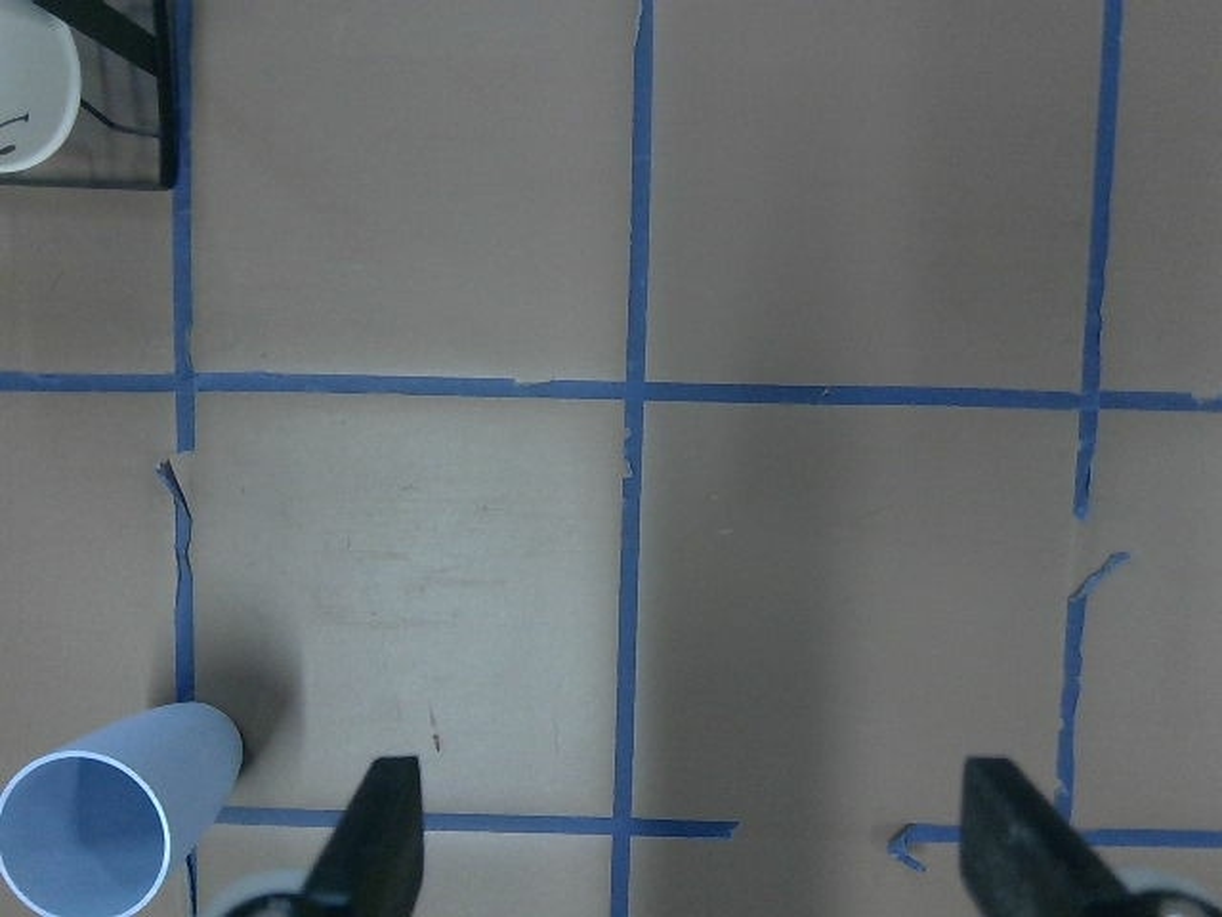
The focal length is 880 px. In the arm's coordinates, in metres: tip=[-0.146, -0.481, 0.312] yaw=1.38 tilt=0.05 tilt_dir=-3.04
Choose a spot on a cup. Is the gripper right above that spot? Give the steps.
Cup: pixel (126, 807)
Going straight down, the gripper lands at: (648, 533)
Offset right in the image ≈ -0.267 m
Offset up in the image ≈ -0.134 m
Image right, in the arm's axes = (cos(yaw), sin(yaw)) = (cos(1.38), sin(1.38)) = (0.190, 0.982)
Image up, in the arm's axes = (-sin(yaw), cos(yaw)) = (-0.982, 0.190)
Move = offset right * image right + offset up * image up = -0.267 * (0.190, 0.982) + (-0.134) * (-0.982, 0.190) = (0.081, -0.288) m
Goal = tip + move = (-0.146, -0.481) + (0.081, -0.288) = (-0.065, -0.769) m
Distance to move = sqrt(0.081^2 + (-0.288)^2) = 0.299 m
Lined up (within 0.02 m)? 0.299 >= 0.02, so no
